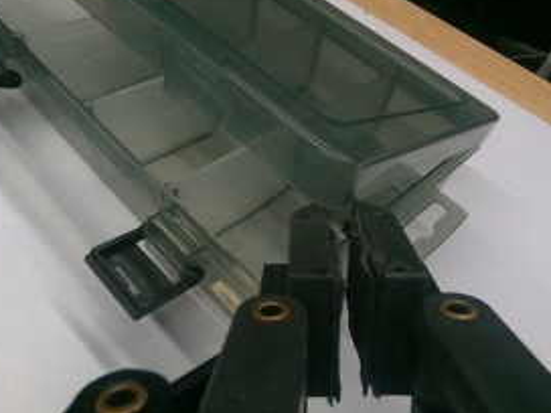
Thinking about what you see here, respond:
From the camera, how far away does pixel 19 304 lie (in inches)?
6.02

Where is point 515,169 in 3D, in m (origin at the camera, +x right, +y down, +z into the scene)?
(0.137, -0.021, 0.243)

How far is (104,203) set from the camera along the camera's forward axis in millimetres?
183

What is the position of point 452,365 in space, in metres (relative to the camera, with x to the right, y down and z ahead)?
(0.024, 0.022, 0.058)

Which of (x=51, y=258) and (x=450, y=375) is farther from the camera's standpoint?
(x=51, y=258)

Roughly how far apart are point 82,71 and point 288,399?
191 millimetres

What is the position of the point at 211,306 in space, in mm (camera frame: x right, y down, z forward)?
(-23, 36, 161)

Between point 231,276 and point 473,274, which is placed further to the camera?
point 473,274

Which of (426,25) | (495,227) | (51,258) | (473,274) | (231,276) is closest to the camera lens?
(231,276)

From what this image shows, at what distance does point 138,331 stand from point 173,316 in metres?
0.012

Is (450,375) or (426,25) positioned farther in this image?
(426,25)

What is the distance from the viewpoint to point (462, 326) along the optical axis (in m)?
0.064

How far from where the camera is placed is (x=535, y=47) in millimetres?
1714

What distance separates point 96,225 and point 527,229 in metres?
0.200

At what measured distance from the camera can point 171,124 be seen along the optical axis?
19.4cm

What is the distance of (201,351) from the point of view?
151mm

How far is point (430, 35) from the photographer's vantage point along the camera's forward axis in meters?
0.369

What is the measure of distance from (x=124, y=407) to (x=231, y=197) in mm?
119

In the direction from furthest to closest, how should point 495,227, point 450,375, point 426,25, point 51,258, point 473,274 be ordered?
point 426,25, point 495,227, point 473,274, point 51,258, point 450,375

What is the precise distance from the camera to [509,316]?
0.179 m

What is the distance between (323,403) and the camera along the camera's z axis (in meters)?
0.145

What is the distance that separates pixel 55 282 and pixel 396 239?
0.127 meters

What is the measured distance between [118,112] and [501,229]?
182mm
